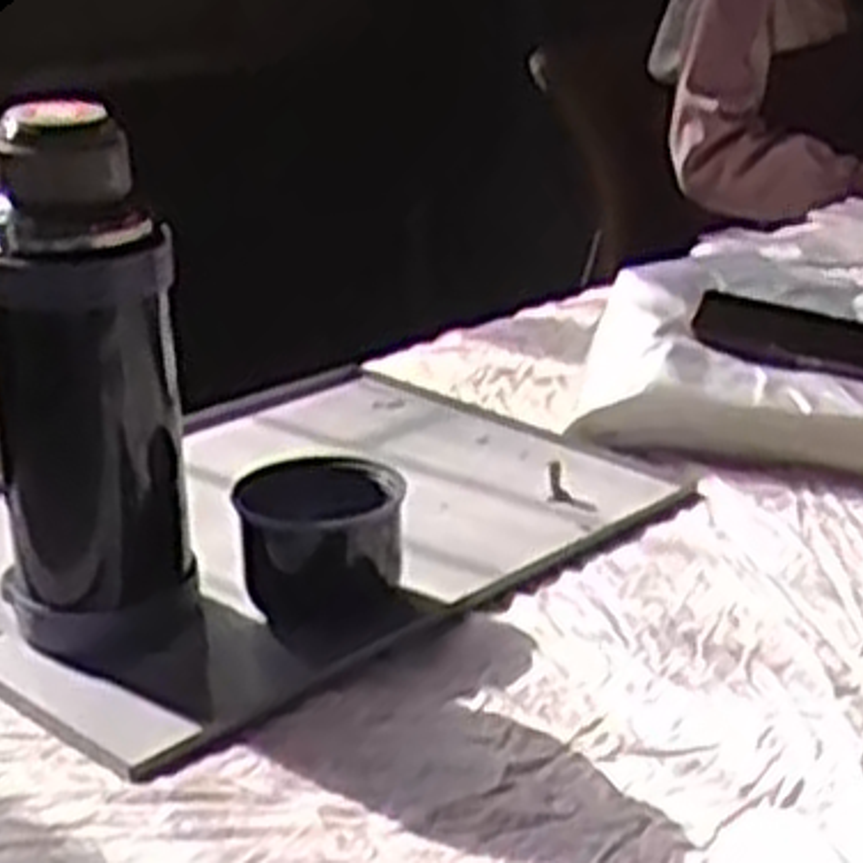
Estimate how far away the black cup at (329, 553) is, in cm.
83.1
